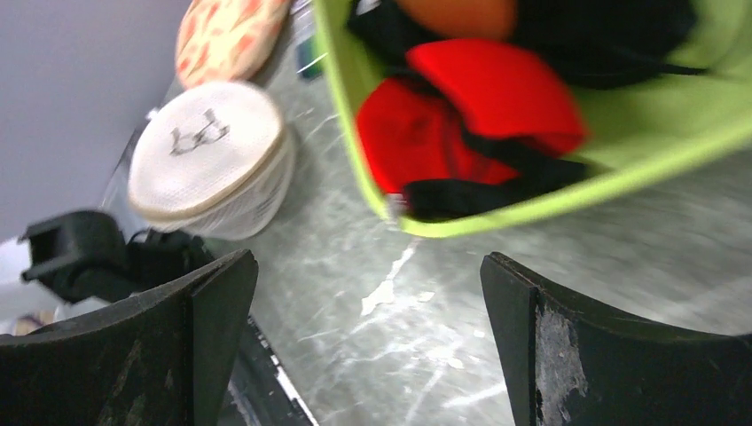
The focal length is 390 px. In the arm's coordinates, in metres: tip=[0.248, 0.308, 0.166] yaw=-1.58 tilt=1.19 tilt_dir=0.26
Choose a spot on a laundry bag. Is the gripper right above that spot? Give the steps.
Laundry bag: pixel (669, 122)
Going straight down, the gripper lands at: (494, 279)
Gap right in the image ~ 0.115 m
Gap up in the image ~ 0.089 m
Image right, in the arm's axes = (cos(yaw), sin(yaw)) = (cos(-1.58), sin(-1.58)) = (-0.009, -1.000)
Image up, in the arm's axes = (-sin(yaw), cos(yaw)) = (1.000, -0.009)
Move = gap right * image right + gap up * image up = 0.115 * (-0.009, -1.000) + 0.089 * (1.000, -0.009) = (0.088, -0.116) m
Goal = tip + move = (0.248, 0.308) + (0.088, -0.116) = (0.336, 0.192) m
Distance to move = sqrt(0.088**2 + (-0.116)**2) = 0.146 m
Lined up (within 0.02 m)? 0.146 >= 0.02, so no
